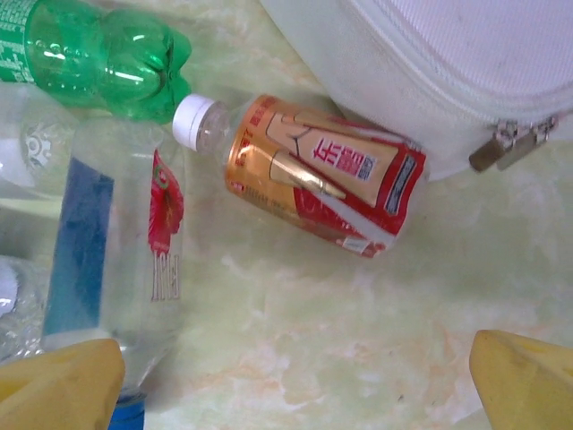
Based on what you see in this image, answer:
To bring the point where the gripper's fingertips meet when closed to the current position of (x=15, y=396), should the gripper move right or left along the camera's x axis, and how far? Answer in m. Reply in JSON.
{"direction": "left", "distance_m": 0.052}

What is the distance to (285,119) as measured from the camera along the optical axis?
0.17 meters

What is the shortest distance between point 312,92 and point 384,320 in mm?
153

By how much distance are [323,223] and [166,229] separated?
0.08 m

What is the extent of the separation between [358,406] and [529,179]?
6.84 inches

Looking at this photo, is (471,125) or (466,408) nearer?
(471,125)

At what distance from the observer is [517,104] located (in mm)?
132

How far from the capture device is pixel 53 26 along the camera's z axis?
18.0cm

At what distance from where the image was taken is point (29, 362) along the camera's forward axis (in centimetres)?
7.7

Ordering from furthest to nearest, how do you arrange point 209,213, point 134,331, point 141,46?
point 209,213
point 141,46
point 134,331

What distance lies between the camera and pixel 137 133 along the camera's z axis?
173 mm

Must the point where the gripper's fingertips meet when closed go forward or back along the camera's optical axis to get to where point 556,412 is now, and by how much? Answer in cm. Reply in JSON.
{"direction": "back", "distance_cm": 2.9}

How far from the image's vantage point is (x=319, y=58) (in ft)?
0.71

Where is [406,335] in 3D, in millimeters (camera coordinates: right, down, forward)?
(67, 69, 199)

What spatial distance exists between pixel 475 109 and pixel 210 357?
0.598 feet

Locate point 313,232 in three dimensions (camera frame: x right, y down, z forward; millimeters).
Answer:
(13, 9, 190)

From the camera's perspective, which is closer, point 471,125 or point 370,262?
point 471,125

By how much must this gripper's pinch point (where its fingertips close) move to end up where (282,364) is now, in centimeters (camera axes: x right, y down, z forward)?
(-0.5, 4.8, 10.4)

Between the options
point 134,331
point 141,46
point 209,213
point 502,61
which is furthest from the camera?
point 209,213

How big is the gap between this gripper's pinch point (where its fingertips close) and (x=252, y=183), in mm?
98

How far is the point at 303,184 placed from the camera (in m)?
0.16

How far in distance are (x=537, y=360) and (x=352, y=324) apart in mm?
135

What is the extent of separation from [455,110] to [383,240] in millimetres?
63

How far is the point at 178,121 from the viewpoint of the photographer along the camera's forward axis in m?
0.19

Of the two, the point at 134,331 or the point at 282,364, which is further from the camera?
the point at 282,364

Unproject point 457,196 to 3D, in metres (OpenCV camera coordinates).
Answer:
(0.105, -0.012, 0.217)

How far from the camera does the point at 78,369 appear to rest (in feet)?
0.25
